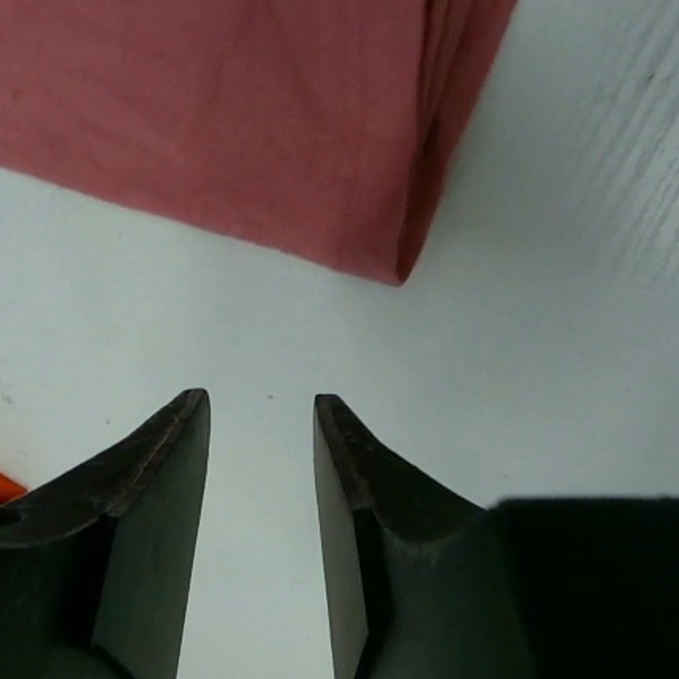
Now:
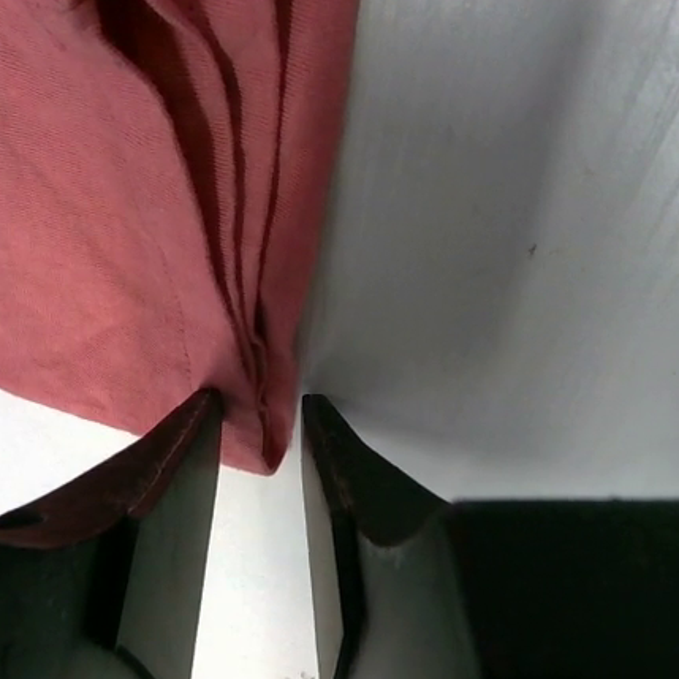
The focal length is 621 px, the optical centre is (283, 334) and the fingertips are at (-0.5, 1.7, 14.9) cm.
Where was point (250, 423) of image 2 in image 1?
[388, 243]
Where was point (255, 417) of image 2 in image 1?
[395, 236]
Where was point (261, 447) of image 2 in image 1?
[395, 263]
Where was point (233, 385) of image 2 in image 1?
[387, 202]
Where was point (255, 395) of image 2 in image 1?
[404, 214]
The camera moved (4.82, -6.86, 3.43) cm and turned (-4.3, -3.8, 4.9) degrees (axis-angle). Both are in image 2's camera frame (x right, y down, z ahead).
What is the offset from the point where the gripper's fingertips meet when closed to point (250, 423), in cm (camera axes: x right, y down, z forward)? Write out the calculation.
Match in image 1: (388, 243)
Lens distortion: small
Corrected for the turn = (388, 243) rotated by (4.3, 3.8, -4.9) degrees = (422, 183)
Shift in y = 183 - 423 = -240 px
Pixels from centre = 183 - 334 = -151 px
Depth = (focal length · move down - pixels from centre · move ahead) / shift = (621 · (-6.86) - (-151) · 3.43) / (-240) = (-4260.06 - (-517.93)) / (-240) = -3742.13 / (-240) = 15.6 cm
Right of the camera = (x - centre x) · depth / focal length = (250 - 283) · 15.6 / 621 = -0.8 cm
Down from the camera = (y - centre y) · depth / focal length = (423 - 334) · 15.6 / 621 = 2.2 cm
From the fingertips = (right, down, depth) - fingertips = (-0.8, 2.2, 15.6) - (-0.5, 1.7, 14.9) = (-0.3, 0.5, 0.7) cm
Between the fingers? yes
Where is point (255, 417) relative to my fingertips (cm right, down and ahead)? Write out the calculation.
Match in image 1: (395, 236)
Lens distortion: small
Corrected for the turn = (395, 236) rotated by (4.3, 3.8, -4.9) degrees = (429, 175)
Shift in y = 175 - 417 = -242 px
Pixels from centre = 175 - 334 = -159 px
Depth = (focal length · move down - pixels from centre · move ahead) / shift = (621 · (-6.86) - (-159) · 3.43) / (-242) = (-4260.06 - (-545.37)) / (-242) = -3714.69 / (-242) = 15.3 cm
Right of the camera = (x - centre x) · depth / focal length = (255 - 283) · 15.3 / 621 = -0.7 cm
Down from the camera = (y - centre y) · depth / focal length = (417 - 334) · 15.3 / 621 = 2.0 cm
From the fingertips = (right, down, depth) - fingertips = (-0.7, 2.0, 15.3) - (-0.5, 1.7, 14.9) = (-0.2, 0.3, 0.4) cm
Between the fingers? yes
